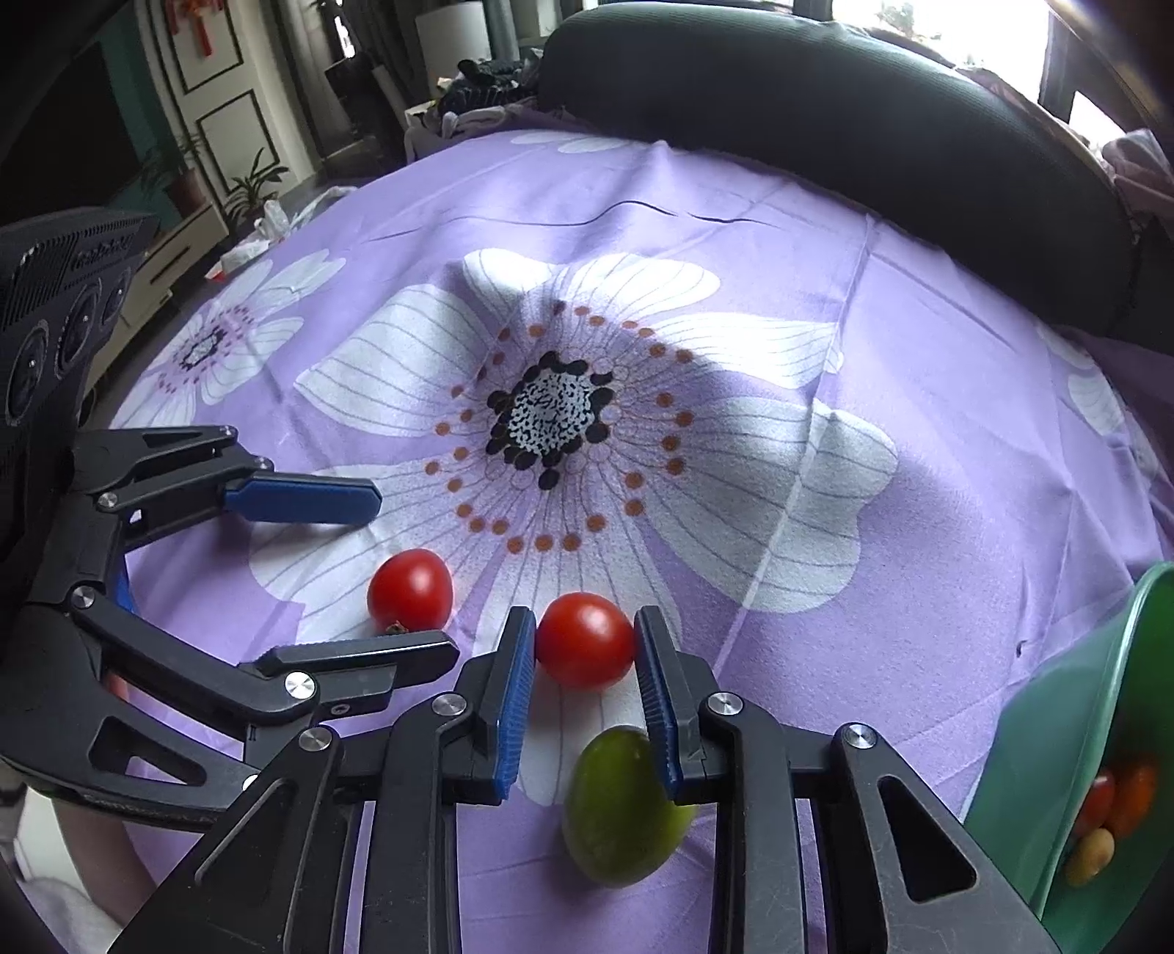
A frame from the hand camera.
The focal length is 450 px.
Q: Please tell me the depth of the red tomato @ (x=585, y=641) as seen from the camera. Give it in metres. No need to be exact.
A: 0.11 m.
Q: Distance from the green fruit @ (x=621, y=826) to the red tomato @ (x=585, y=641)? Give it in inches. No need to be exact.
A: 2 in.
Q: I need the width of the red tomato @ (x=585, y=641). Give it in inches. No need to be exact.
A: 1 in.
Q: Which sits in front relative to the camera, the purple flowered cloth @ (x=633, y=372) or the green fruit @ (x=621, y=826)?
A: The green fruit.
